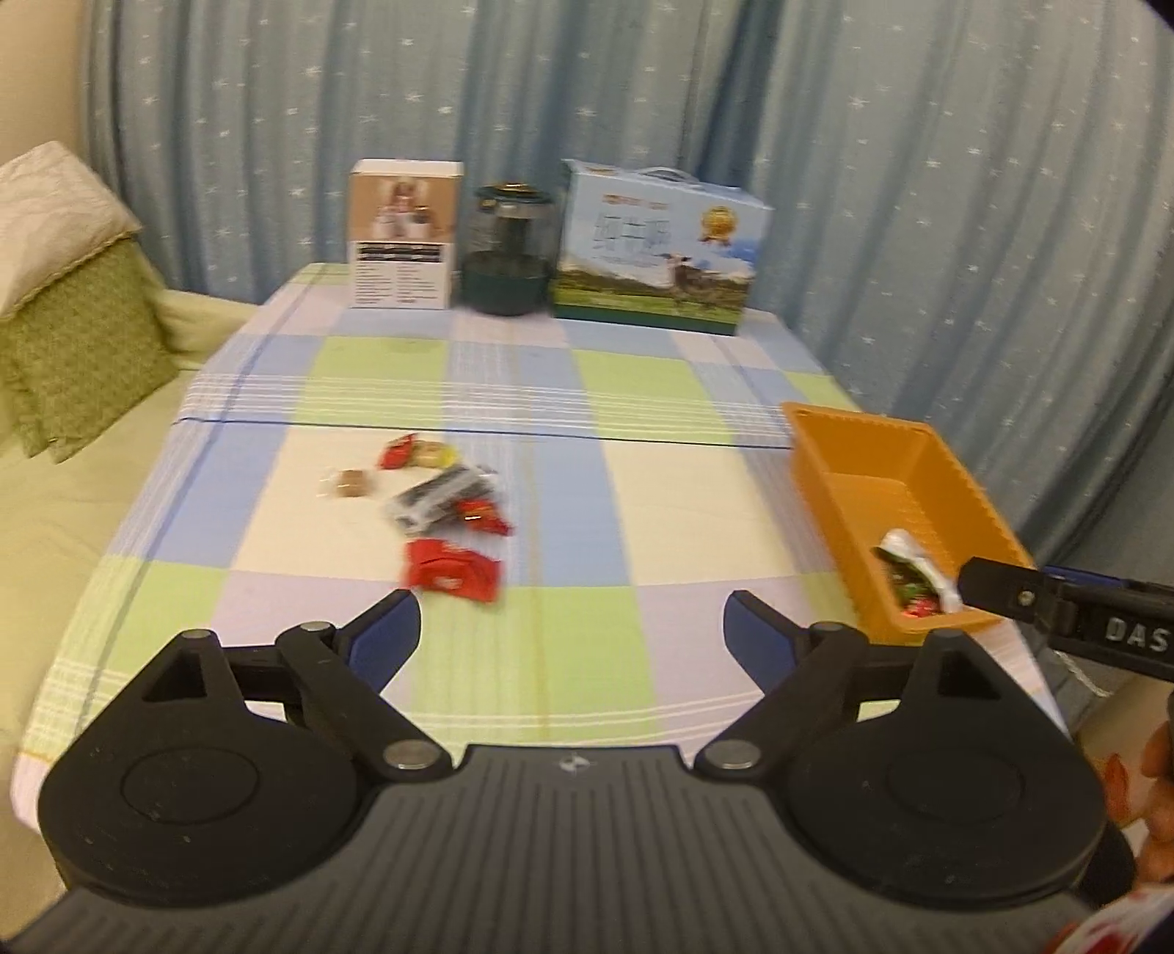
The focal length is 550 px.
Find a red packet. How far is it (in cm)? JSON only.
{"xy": [438, 564], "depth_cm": 34.6}
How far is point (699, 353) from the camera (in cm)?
70.5
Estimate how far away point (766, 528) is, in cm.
46.3
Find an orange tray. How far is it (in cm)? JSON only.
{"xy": [870, 475], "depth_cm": 54.5}
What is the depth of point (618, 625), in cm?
36.1
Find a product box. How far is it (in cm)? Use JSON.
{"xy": [658, 246], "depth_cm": 67.7}
